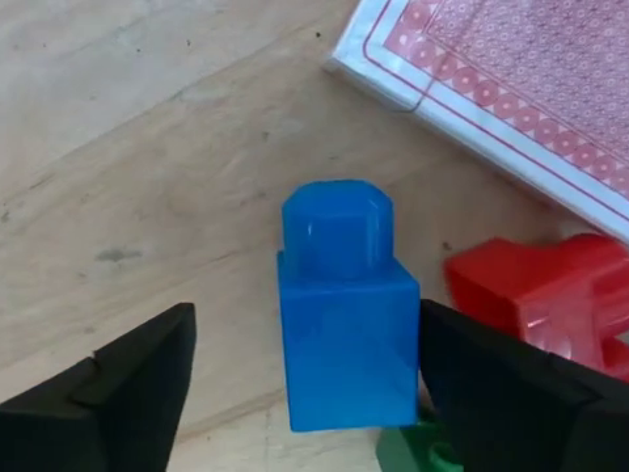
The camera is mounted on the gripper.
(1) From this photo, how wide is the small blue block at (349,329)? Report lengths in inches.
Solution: 1.3 inches
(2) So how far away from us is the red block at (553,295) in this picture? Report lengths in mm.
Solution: 95 millimeters
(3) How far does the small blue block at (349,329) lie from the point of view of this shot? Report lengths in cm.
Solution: 9.9 centimeters
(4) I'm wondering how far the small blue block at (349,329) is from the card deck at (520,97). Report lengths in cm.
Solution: 6.5 centimeters
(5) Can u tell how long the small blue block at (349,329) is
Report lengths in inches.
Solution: 2.4 inches
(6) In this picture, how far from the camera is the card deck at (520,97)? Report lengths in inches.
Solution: 3.7 inches
